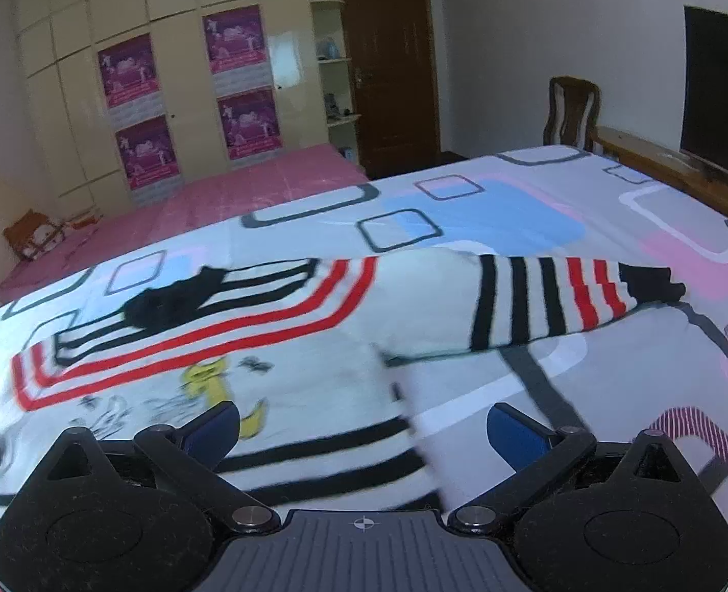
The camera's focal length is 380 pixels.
Question: Could you estimate how far the point at (435,15) is from the camera?
Answer: 103.2 in

Question: Is the point at (338,377) located more distant from the camera compared to the point at (503,181)? Write 1 for yes and 0 for no.
Answer: 0

Question: How far away from the viewer does the point at (110,156) sit?
Answer: 79.5 in

